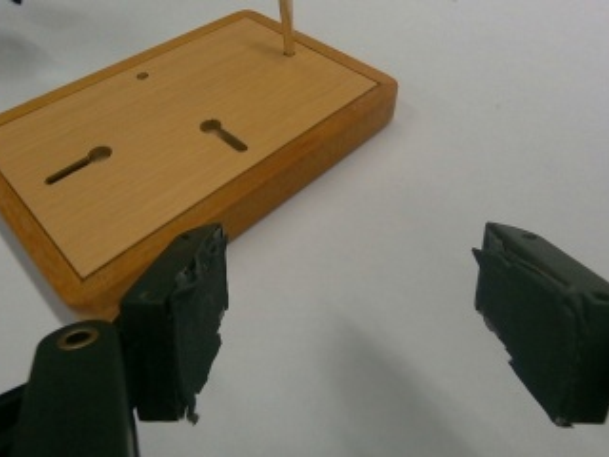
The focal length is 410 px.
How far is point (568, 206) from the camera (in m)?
0.18
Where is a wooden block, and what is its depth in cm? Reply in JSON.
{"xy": [105, 166], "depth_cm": 16.5}
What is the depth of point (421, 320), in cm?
14.9
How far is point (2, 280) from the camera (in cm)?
16.2
